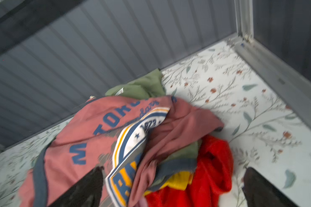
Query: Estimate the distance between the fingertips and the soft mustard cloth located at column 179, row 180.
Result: 0.143m.
